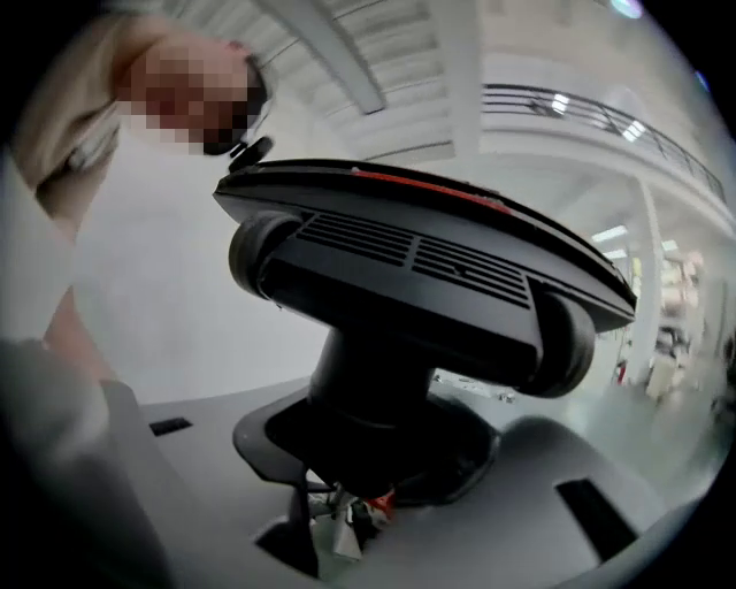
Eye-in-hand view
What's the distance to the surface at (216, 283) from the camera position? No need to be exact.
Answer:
approx. 64 cm
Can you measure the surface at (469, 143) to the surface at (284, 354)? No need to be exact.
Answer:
approx. 242 cm
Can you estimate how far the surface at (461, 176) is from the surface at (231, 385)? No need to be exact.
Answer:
approx. 322 cm
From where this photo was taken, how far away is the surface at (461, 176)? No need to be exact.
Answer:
approx. 204 cm
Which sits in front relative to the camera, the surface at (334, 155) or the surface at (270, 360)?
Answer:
the surface at (270, 360)
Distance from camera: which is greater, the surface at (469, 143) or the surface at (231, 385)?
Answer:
the surface at (469, 143)
